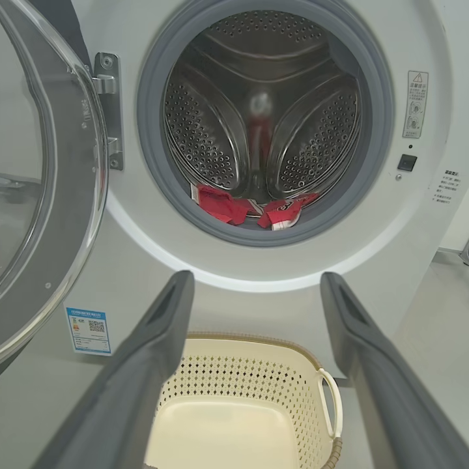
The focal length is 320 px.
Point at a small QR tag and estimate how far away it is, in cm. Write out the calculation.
Pixel: (87, 321)
Edges: (71, 333), (107, 328)
Size in the image = √((107 − 71)² + (333 − 328)²) = 36 px
Physical size ≈ 6.8 cm
Distance = focal length × physical size ÷ size in the image = 320 × 6.8 ÷ 36 = 60.4 cm
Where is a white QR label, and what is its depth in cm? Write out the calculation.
Pixel: (417, 77)
Edges: (413, 137), (418, 72)
Size in the image = √((418 − 413)² + (137 − 72)²) = 65 px
Physical size ≈ 7.9 cm
Distance = focal length × physical size ÷ size in the image = 320 × 7.9 ÷ 65 = 38.9 cm
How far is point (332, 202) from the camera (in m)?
0.472
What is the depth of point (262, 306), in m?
0.558
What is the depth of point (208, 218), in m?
0.484
